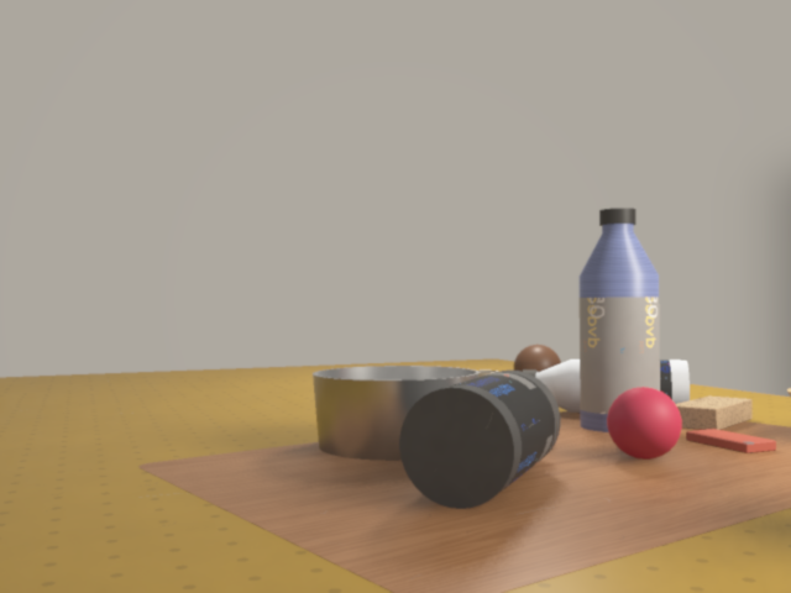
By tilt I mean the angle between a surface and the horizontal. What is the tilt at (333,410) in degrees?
85

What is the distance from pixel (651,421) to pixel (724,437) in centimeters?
9.7

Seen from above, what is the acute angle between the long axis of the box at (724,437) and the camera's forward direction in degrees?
23

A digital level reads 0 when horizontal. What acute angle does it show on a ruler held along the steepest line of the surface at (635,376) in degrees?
90

